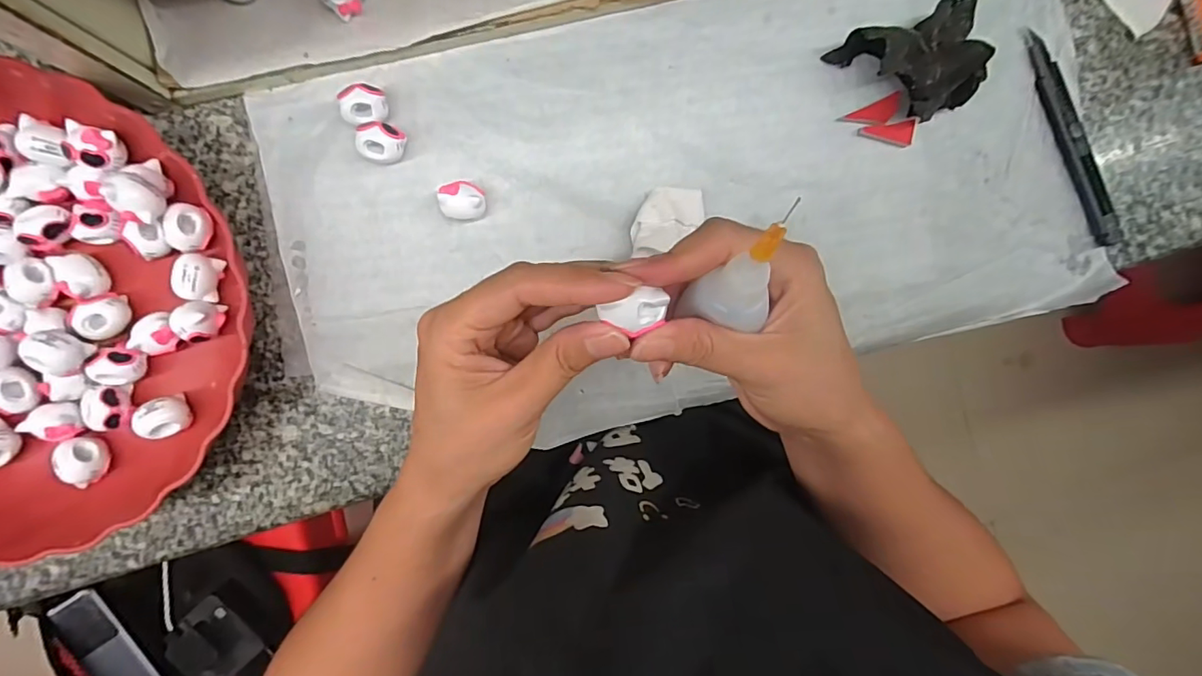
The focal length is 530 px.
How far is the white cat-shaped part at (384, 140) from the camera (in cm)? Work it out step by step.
Edges: (354, 142), (406, 142)
Actual size ≈ 3.0 cm
Size in the image = 406 − 354 = 52 px
Depth = focal length × actual size / size in the image = 530 × 3.0 / 52 = 30.6 cm
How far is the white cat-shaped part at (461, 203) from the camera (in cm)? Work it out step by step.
Edges: (437, 200), (486, 200)
Actual size ≈ 2.8 cm
Size in the image = 486 − 437 = 49 px
Depth = focal length × actual size / size in the image = 530 × 2.8 / 49 = 30.3 cm
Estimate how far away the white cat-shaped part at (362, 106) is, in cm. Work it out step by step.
Edges: (338, 104), (388, 104)
Actual size ≈ 2.8 cm
Size in the image = 388 − 338 = 50 px
Depth = focal length × actual size / size in the image = 530 × 2.8 / 50 = 29.7 cm
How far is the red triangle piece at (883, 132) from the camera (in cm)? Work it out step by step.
Edges: (858, 134), (916, 123)
Actual size ≈ 3.7 cm
Size in the image = √((916 − 858)² + (134 − 123)²) = 59 px
Depth = focal length × actual size / size in the image = 530 × 3.7 / 59 = 33.2 cm
